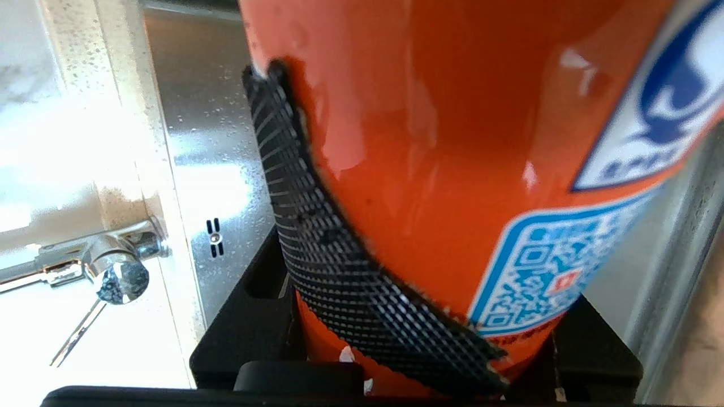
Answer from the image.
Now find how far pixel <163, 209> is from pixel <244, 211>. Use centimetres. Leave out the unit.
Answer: 8.4
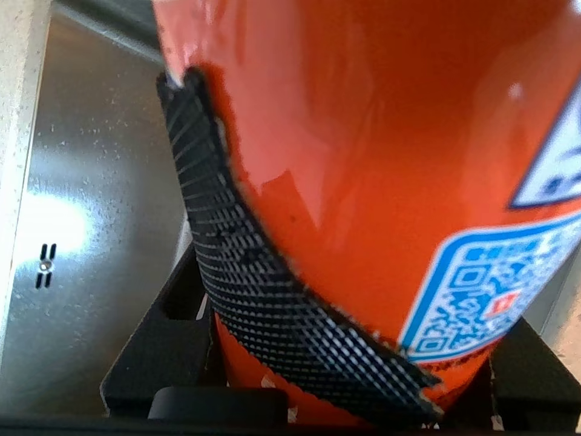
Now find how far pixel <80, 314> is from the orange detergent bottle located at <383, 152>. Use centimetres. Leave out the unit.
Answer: 47.6
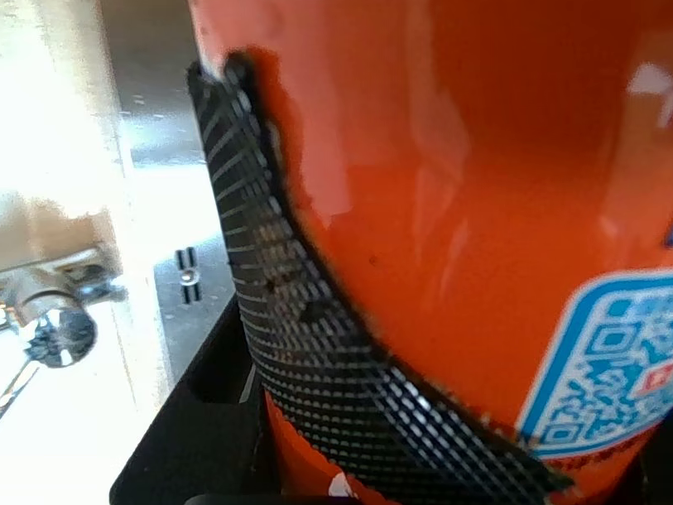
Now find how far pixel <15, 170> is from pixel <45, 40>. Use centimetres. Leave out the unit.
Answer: 9.9
